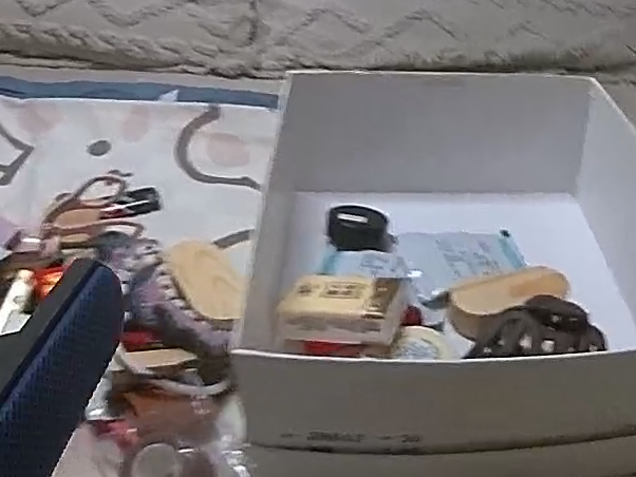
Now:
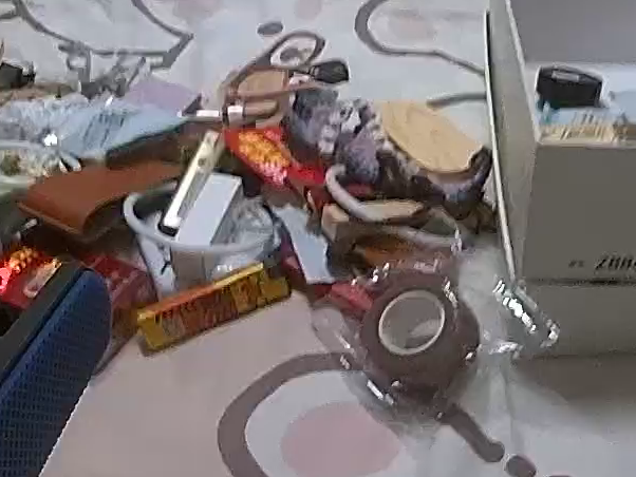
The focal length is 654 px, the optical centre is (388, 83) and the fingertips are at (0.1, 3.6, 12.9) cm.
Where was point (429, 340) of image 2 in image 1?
out of view
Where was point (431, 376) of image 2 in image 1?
out of view
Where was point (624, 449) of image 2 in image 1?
out of view
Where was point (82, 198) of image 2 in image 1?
out of view
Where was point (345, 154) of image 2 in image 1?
[136, 297]
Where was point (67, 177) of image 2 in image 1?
out of view
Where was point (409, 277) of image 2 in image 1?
[172, 422]
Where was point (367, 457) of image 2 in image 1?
out of view
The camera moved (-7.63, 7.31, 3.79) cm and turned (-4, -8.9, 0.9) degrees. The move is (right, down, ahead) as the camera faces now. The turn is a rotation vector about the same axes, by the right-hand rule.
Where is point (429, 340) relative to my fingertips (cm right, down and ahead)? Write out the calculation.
Same point in image 1: out of view, so can't triangulate
Estimated depth: about 24.3 cm
Right of the camera: about 1.6 cm
Down from the camera: about 10.1 cm
Offset = (right, down, depth) - fingertips = (1.6, 10.1, 24.3) - (0.1, 3.6, 12.9) = (1.5, 6.5, 11.4) cm
Between the fingers? no
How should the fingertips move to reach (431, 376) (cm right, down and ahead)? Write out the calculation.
Same point in image 1: out of view, so can't triangulate
Estimated depth: about 23.7 cm
Right of the camera: about 1.7 cm
Down from the camera: about 11.4 cm
Offset = (right, down, depth) - fingertips = (1.7, 11.4, 23.7) - (0.1, 3.6, 12.9) = (1.6, 7.8, 10.8) cm
Between the fingers? no
